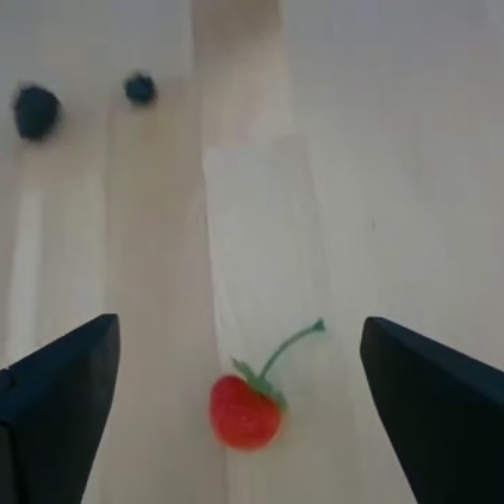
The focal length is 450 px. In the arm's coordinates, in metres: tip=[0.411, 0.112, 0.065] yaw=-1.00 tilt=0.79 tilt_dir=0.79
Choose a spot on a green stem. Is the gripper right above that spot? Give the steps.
Green stem: at (270, 361)
Where the gripper would land: (271, 382)
Error right in the image ≈ 0.000 m
Error up in the image ≈ 0.008 m
Image right, in the arm's axes = (cos(yaw), sin(yaw)) = (cos(-1.00), sin(-1.00)) = (0.540, -0.841)
Image up, in the arm's axes = (-sin(yaw), cos(yaw)) = (0.841, 0.540)
Move = error right × image right + error up × image up = 0.000 × (0.540, -0.841) + 0.008 × (0.841, 0.540) = (0.007, 0.004) m
Target = tip + move = (0.411, 0.112) + (0.007, 0.004) = (0.418, 0.116) m
Length of the move = √(0.007² + 0.004²) = 0.008 m
Lined up (within 0.02 m)? 0.008 < 0.02, so yes
